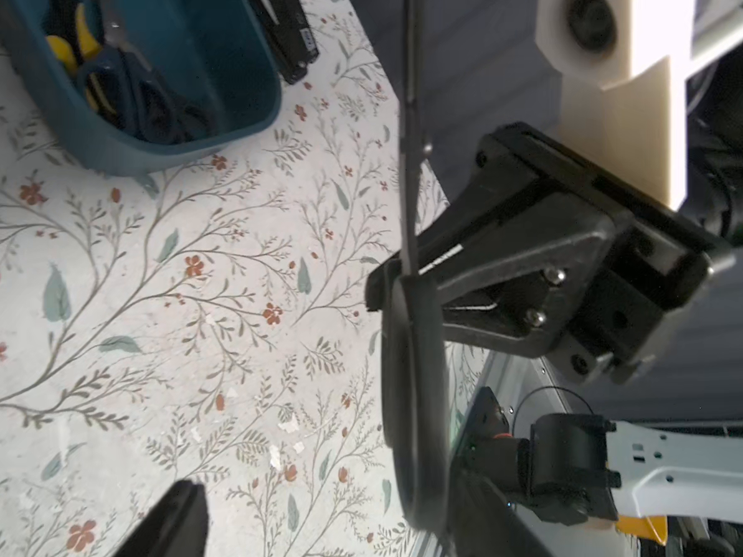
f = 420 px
**Question:** Before approaching the dark teal storage box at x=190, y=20, how far must I move horizontally and vertically to be lined up?
[A] right by 11.2 cm, up by 9.9 cm
[B] left by 11.2 cm, down by 9.9 cm
[C] right by 11.2 cm, down by 9.9 cm
[D] left by 11.2 cm, up by 9.9 cm
**Answer:** D

**Question:** How much does the wrist need to advance for the fingertips to be even with the dark teal storage box?
[A] 9.2 cm
[B] 4.8 cm
[C] 33.6 cm
[D] 17.6 cm
**Answer:** C

